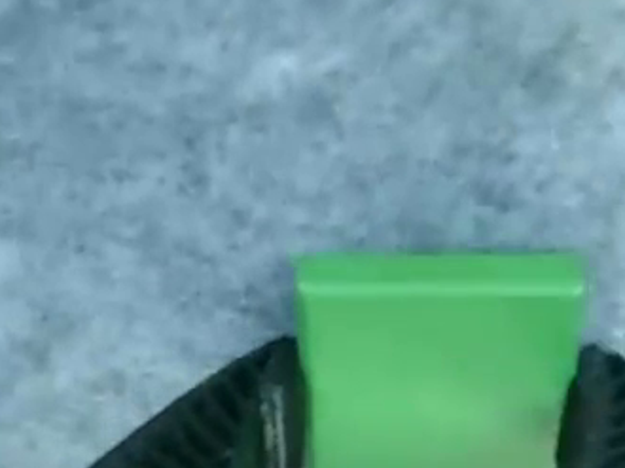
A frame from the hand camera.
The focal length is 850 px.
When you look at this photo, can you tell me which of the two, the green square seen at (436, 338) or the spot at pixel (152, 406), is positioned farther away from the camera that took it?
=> The spot at pixel (152, 406).
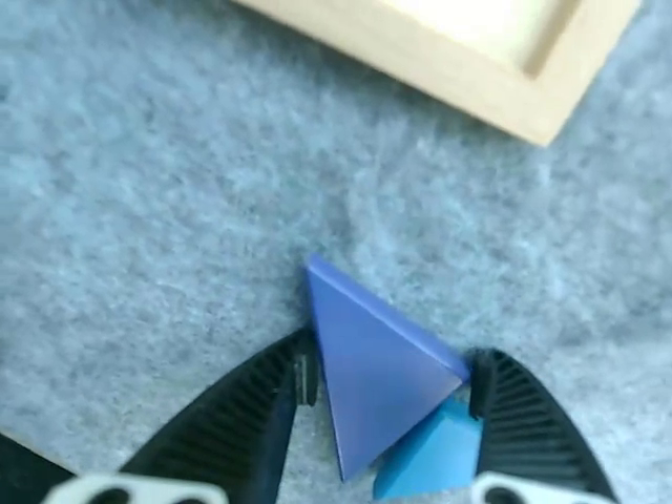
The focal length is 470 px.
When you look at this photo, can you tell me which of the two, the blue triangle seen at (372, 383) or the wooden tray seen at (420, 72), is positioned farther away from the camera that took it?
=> The blue triangle.
